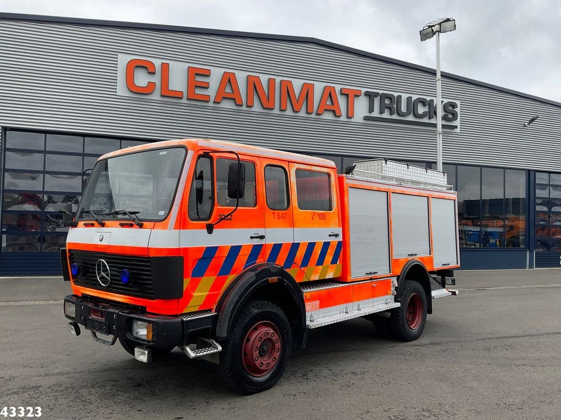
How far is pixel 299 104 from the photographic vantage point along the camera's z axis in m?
15.5

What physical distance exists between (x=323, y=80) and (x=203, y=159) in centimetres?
1257

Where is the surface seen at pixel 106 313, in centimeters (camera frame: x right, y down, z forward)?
(-166, 98, 426)

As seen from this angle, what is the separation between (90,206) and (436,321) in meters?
6.31

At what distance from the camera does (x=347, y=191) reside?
19.3 feet

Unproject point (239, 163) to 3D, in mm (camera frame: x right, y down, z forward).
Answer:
(-400, -448, 4328)

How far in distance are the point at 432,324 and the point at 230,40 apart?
11238 mm

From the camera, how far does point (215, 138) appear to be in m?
14.6

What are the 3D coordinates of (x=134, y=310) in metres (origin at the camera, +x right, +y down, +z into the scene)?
(-1.39, 0.96, 4.26)

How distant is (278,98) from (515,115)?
11.0 m

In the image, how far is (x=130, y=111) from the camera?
13.8 m

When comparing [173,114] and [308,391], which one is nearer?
[308,391]

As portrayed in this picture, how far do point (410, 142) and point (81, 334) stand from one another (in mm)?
14084

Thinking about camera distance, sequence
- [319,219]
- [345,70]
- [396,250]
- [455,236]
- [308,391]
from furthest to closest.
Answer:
[345,70]
[455,236]
[396,250]
[319,219]
[308,391]

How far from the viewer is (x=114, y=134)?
1372cm

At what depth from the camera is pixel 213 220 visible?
14.1 feet

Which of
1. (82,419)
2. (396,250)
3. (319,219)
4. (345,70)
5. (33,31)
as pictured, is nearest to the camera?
(82,419)

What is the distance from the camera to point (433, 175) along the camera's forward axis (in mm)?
7949

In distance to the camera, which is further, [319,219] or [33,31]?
[33,31]

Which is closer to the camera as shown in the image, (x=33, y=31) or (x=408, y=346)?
(x=408, y=346)

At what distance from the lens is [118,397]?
14.6ft

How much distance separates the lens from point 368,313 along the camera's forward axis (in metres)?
6.00

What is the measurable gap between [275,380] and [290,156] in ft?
8.26
